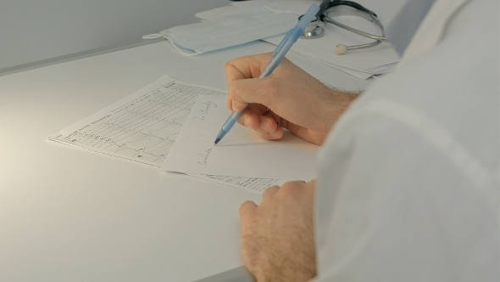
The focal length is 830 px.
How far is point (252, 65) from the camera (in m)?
0.785
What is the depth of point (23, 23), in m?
1.136
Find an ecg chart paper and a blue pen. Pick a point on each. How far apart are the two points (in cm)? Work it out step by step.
Ecg chart paper: pixel (147, 128), depth ≈ 75.8 cm
Blue pen: pixel (274, 62), depth ≈ 75.0 cm
Gap across the image ≈ 12.9 cm
Depth gap = 75.8 − 75.0 = 0.8 cm
Total distance = √(gap across the image² + depth gap²) = √(12.9² + 0.8²) = 12.9 cm
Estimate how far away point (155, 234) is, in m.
0.622
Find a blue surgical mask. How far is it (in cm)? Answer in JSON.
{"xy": [230, 30], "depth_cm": 99.4}
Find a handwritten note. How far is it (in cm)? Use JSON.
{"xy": [236, 148], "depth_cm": 72.7}
